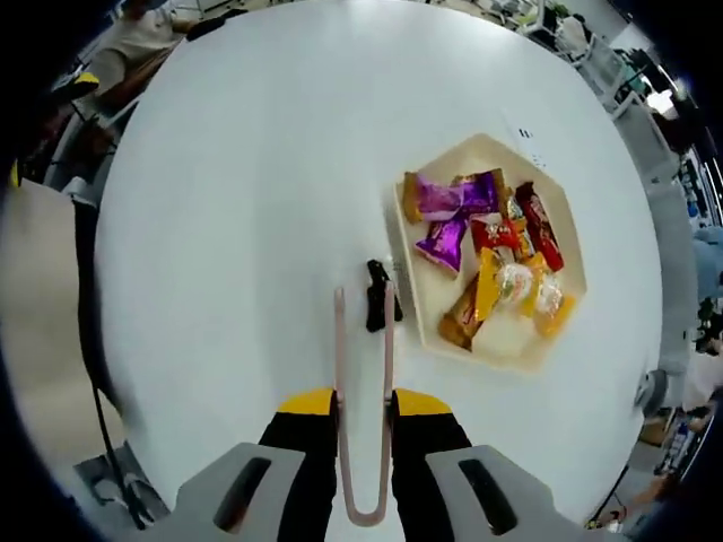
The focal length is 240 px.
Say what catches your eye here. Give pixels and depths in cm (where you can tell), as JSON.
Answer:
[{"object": "small black-wrapped candy", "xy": [377, 296], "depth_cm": 17.8}, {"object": "beige hexagonal tray", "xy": [562, 215], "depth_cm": 18.0}, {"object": "black cable", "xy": [105, 436]}, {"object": "round white table", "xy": [226, 169], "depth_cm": 18.1}]

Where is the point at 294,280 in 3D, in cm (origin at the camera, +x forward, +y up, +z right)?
(17.8, -0.2, -5.5)

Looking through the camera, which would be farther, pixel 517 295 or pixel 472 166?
pixel 472 166

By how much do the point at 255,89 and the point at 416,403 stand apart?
1.076 ft

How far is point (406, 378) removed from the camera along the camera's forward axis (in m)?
0.178

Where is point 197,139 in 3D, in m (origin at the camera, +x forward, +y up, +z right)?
(0.181, 0.154, -0.186)

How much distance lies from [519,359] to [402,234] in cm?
14.6

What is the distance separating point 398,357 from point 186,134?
1.072 ft

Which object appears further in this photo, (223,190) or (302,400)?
(223,190)

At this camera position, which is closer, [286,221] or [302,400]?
[302,400]

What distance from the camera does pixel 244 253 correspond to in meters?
0.176

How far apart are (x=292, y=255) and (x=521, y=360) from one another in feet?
0.692

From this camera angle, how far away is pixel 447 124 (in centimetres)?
20.5

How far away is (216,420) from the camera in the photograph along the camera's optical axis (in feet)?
0.524

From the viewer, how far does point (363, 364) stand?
17.6cm

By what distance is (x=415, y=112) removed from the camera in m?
0.203

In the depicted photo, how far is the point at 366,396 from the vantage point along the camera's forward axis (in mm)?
174

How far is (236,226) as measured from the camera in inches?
6.99
